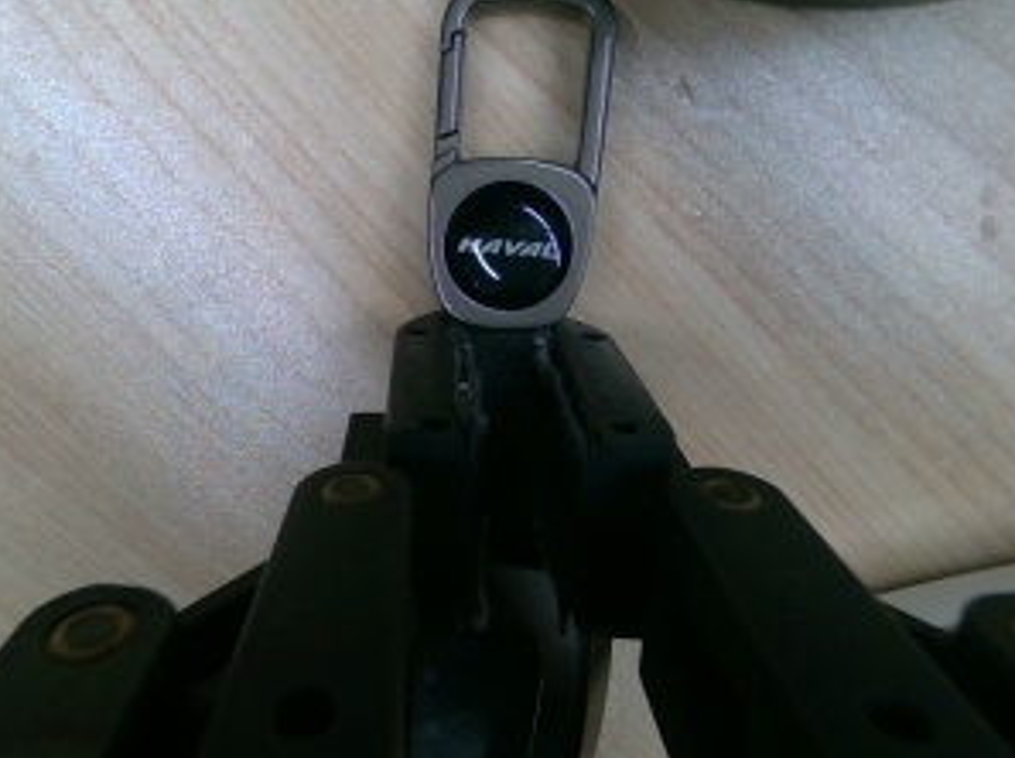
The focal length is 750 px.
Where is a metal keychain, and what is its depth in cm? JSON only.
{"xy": [510, 206], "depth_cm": 7.8}
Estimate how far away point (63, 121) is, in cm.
9.9
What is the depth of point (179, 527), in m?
0.115
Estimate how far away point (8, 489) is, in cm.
11.3
